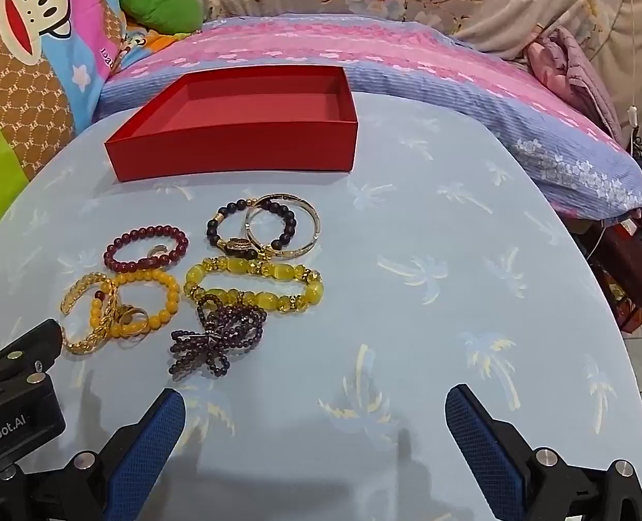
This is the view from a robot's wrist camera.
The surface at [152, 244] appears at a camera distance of 22.3cm.
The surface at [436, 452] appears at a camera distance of 13.4cm.
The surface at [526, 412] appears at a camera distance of 14.6cm.
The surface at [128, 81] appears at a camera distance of 46.7cm.
